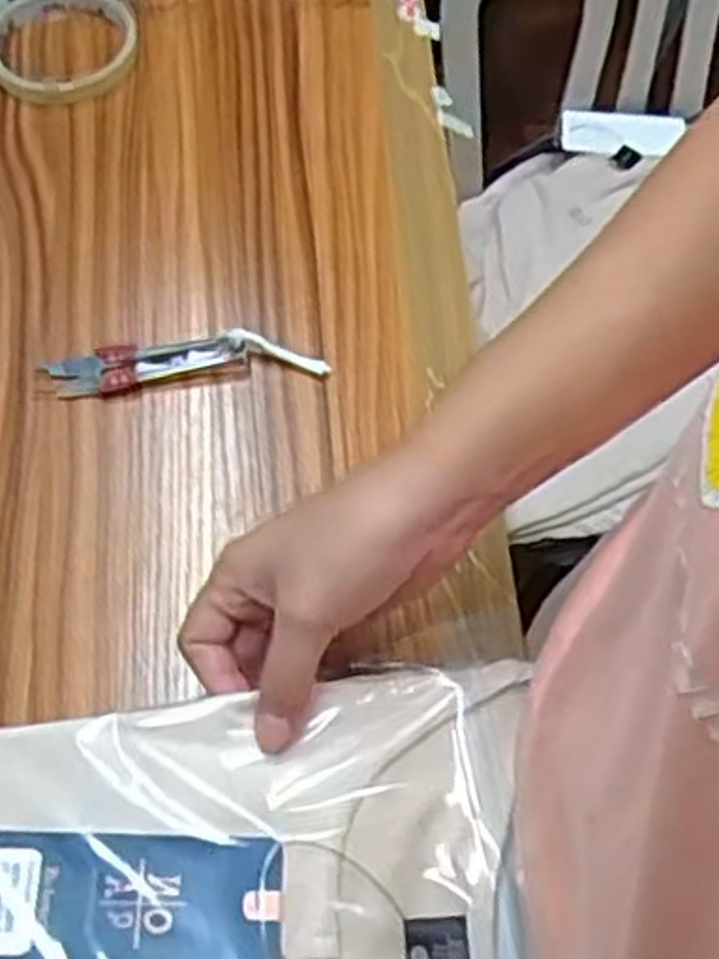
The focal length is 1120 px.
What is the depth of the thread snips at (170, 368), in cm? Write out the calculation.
Edges: (47, 382), (322, 358)
Actual span ≈ 13.4 cm
Span in the image = √((322 - 47)² + (382 - 358)²) = 276 px
Depth = focal length · actual span / span in the image = 1120 · 13.4 / 276 = 54.4 cm
